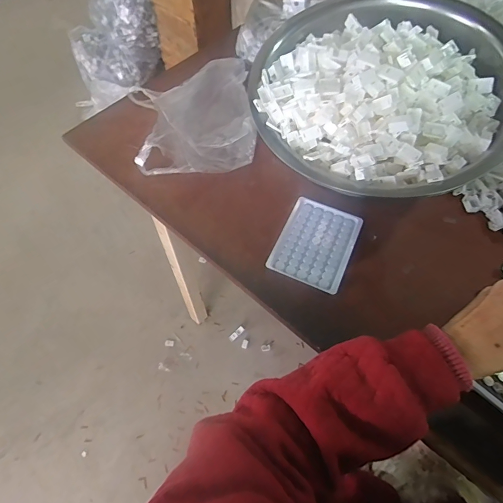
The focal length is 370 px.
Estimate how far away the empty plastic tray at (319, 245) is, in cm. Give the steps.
Edges: (329, 206), (299, 281)
Real size ~ 11.1 cm
Size in pixels = sqrt((329 - 299)**2 + (281 - 206)**2) = 81 px
Depth = focal length * real size / size in pixels = 370 * 11.1 / 81 = 50.7 cm
